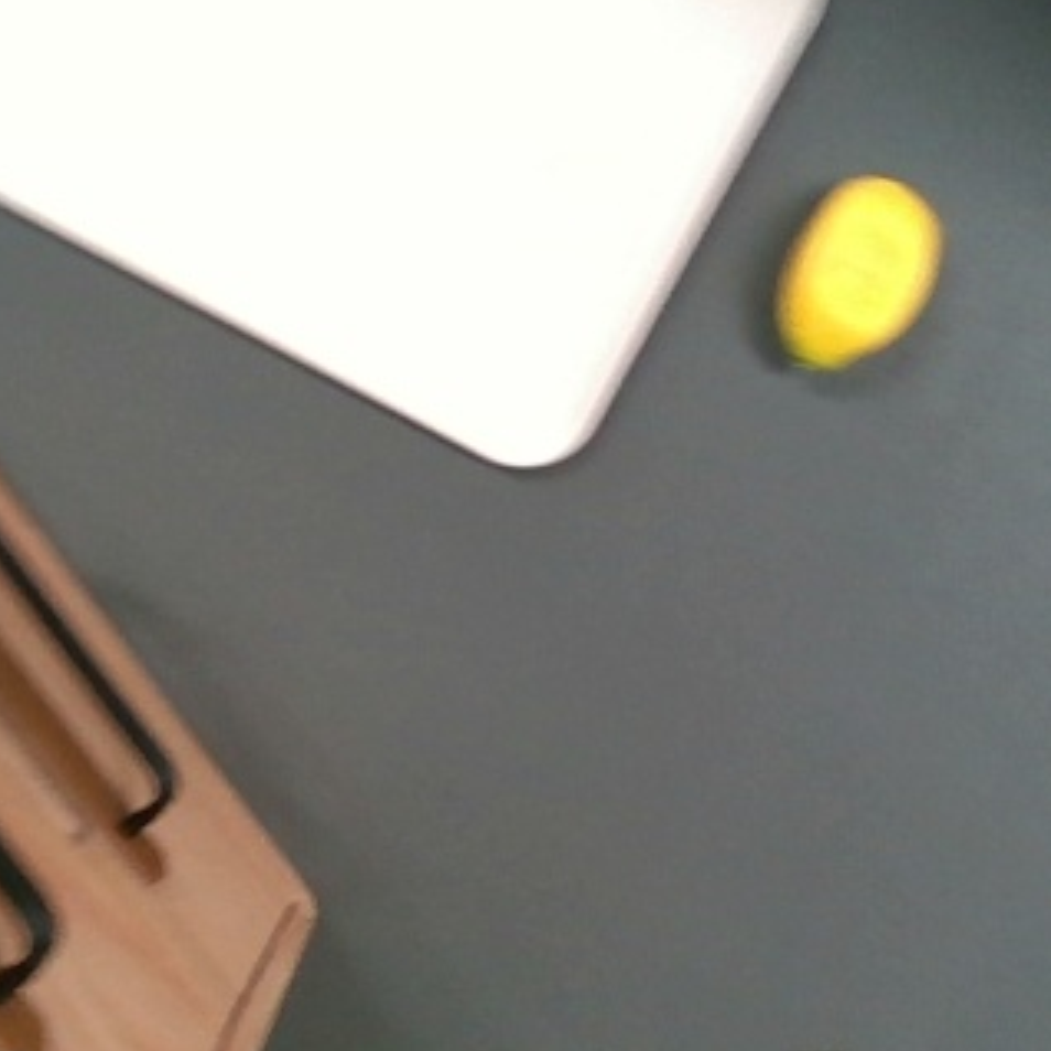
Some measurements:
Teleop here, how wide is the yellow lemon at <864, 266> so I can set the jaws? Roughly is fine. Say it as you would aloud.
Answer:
six centimetres
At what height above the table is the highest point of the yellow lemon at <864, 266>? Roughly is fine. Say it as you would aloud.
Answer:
four centimetres
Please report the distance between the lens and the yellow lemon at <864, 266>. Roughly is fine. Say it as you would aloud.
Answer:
fifty-four centimetres
